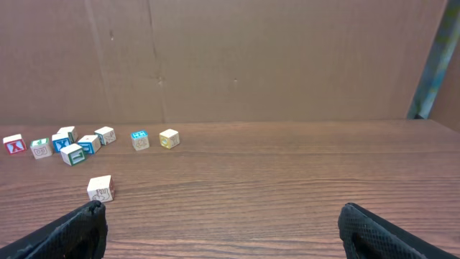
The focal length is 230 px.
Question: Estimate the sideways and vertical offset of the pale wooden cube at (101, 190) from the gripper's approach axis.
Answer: left: 19.3 cm, down: 16.0 cm

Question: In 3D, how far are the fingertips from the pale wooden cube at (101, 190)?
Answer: 32.6 cm

